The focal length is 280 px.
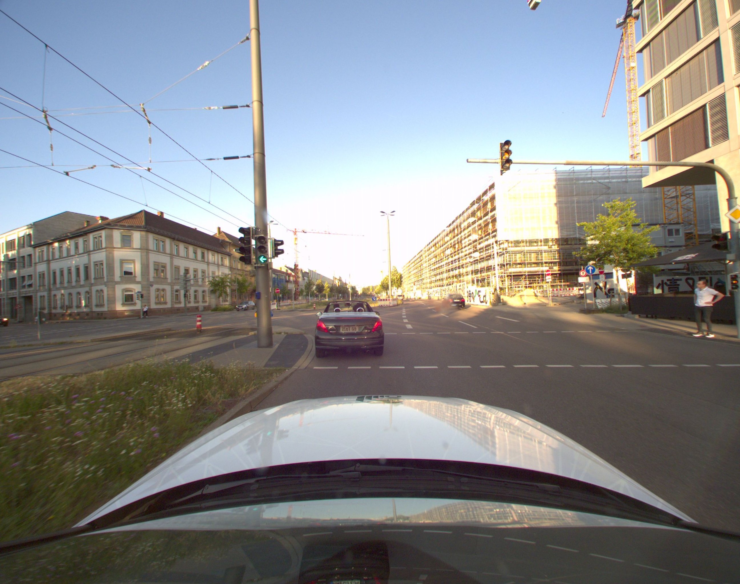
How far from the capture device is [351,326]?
6.33 metres

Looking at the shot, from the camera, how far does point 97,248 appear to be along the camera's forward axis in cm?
3741

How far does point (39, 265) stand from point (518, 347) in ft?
231

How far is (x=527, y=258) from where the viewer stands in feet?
155

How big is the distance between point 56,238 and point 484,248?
78586 mm

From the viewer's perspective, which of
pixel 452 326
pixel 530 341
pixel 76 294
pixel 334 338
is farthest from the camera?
pixel 76 294

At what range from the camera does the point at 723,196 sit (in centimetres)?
1487

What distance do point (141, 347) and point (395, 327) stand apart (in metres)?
9.57

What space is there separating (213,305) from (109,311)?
19.5m

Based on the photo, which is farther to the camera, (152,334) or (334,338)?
(152,334)

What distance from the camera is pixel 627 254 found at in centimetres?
1724

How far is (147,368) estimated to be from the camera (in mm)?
4671

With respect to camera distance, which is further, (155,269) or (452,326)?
(155,269)

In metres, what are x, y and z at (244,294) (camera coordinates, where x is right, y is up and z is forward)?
(-28.34, -0.82, 59.89)

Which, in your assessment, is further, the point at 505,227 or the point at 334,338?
the point at 505,227

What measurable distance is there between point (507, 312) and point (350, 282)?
21062 mm

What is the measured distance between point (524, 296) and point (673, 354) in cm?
2857

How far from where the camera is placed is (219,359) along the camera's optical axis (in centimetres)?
668

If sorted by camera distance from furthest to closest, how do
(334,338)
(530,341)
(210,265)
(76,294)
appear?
1. (210,265)
2. (76,294)
3. (530,341)
4. (334,338)

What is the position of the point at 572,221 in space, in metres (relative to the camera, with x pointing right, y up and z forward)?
(33.72, 11.71, 47.37)

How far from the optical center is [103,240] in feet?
121

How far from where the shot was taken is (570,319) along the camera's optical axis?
15395 mm

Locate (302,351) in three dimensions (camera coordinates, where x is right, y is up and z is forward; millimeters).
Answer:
(-2008, -1650, 7606)
